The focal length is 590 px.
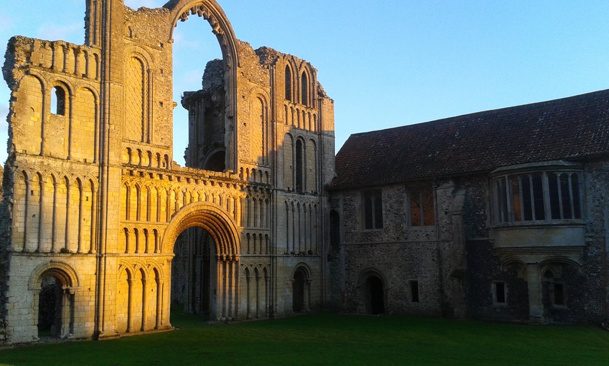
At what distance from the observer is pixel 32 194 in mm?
19570

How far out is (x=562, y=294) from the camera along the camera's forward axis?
2376 cm

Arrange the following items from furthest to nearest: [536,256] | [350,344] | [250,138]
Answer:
[250,138] > [536,256] > [350,344]

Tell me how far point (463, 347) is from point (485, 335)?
3.13 meters

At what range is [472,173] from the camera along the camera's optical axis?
86.3 feet

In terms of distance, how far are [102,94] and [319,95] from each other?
13.9 meters

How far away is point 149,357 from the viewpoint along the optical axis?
17152 millimetres

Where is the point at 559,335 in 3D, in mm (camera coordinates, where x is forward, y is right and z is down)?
(20664, 8992, 5381)

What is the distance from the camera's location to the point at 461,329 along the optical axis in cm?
2297

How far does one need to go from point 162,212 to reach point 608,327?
17712 mm

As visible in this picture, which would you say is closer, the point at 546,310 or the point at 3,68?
the point at 3,68

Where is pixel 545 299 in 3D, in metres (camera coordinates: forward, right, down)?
(24.01, 9.86, 4.77)

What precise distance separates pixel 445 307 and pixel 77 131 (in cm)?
1752

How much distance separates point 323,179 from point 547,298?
12.9 m

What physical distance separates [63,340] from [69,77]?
922 centimetres

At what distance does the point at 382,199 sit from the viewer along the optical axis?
97.7 feet

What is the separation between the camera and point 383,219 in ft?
97.0

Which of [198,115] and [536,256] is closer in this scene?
[536,256]

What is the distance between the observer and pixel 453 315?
2640cm

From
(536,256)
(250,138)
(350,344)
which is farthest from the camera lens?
(250,138)

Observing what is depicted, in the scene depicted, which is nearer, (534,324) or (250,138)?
(534,324)

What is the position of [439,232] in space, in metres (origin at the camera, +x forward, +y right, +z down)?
(27.49, 6.32, 2.33)

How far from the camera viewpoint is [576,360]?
1585 centimetres
